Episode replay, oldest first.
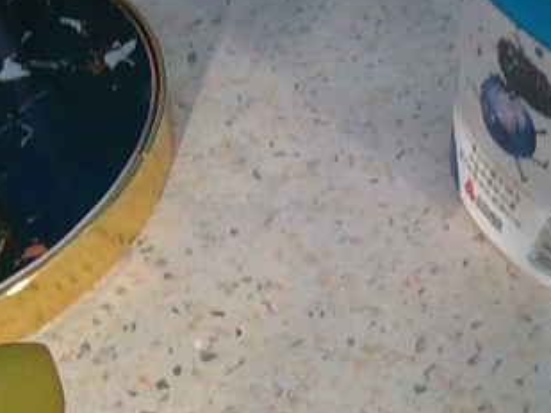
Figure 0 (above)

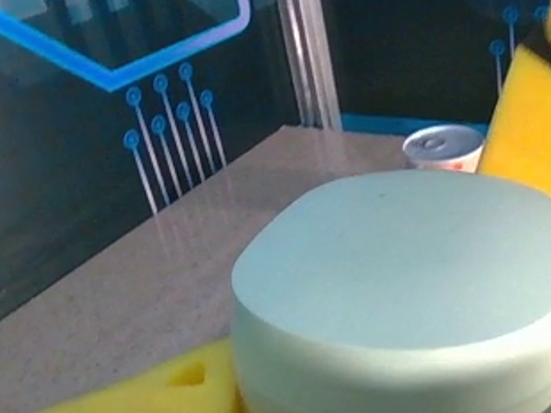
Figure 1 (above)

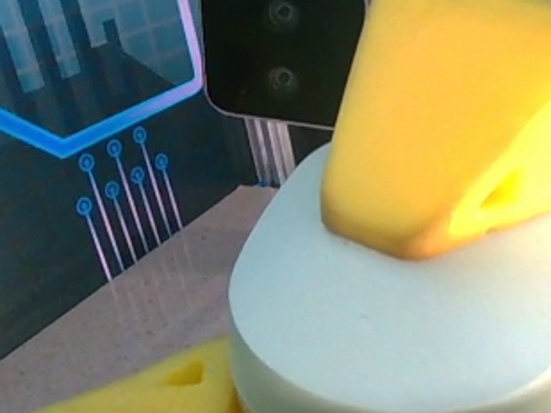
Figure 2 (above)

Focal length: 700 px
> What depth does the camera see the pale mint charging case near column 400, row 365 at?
0.066 metres
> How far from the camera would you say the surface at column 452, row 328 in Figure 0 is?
0.183 metres
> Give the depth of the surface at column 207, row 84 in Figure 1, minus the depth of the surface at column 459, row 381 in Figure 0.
0.616 metres
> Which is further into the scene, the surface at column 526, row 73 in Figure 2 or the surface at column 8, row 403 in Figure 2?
the surface at column 8, row 403 in Figure 2
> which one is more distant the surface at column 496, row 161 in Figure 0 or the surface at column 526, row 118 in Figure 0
the surface at column 496, row 161 in Figure 0
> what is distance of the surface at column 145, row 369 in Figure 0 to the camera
0.183 metres
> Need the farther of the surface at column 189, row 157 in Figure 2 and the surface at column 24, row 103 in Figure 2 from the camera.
the surface at column 189, row 157 in Figure 2
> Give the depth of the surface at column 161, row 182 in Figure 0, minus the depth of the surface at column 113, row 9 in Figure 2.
-0.523 metres
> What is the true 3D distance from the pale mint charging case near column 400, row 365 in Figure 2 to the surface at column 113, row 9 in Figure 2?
0.722 metres
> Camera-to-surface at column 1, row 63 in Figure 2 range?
0.642 metres
